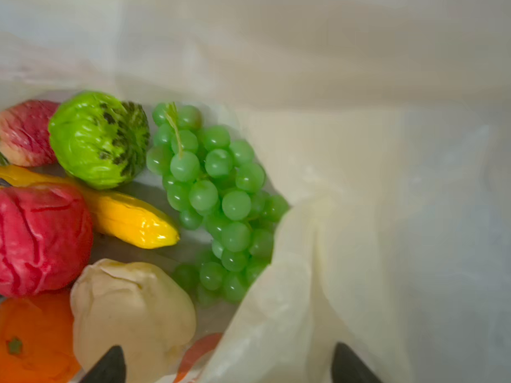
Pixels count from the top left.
> Should I advise someone starting from the long yellow banana near x=129, y=215 to search to the left in the image for the wrinkled red apple near x=30, y=237?
A. no B. yes
B.
> If the picture were rotated 90 degrees clockwise, would the orange near x=26, y=341 appear below or above the long yellow banana near x=129, y=215?
A. below B. above
B.
> If a wipe transition reveals the image starting from the right edge, is the gripper revealed after or before the round green citrus near x=98, y=137?
A. after B. before
B.
> In an image editor, if I drag the gripper horizontally until it overlaps the reddish strawberry near x=23, y=131, which direction, right or left, do I drag?
A. left B. right
A.
> Were the photo reflected across its horizontal midline, where would the orange near x=26, y=341 end up, right or left?
A. right B. left
B.
